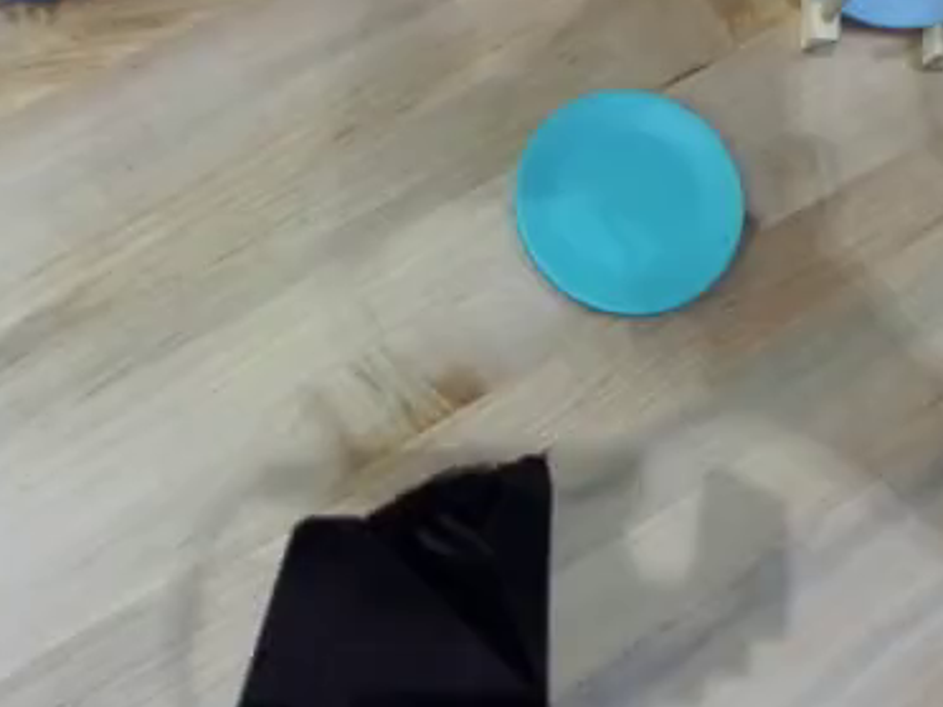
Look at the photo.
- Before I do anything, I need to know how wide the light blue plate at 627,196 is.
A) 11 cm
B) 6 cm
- A
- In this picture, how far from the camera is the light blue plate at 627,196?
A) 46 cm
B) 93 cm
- A
